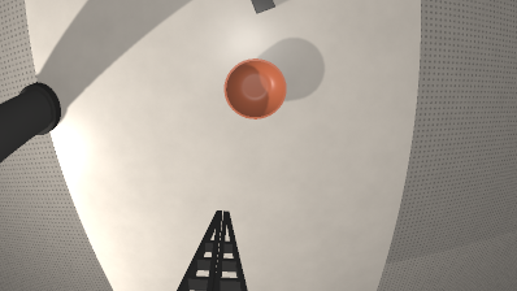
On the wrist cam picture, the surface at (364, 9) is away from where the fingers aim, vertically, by 14cm up.
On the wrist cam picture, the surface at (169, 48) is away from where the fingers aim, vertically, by 7cm up.
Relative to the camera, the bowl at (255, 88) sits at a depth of 43cm.
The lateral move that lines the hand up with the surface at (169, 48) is 10cm to the left.
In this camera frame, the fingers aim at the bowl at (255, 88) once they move up.
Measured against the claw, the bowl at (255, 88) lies right.
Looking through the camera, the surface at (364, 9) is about 38cm away.
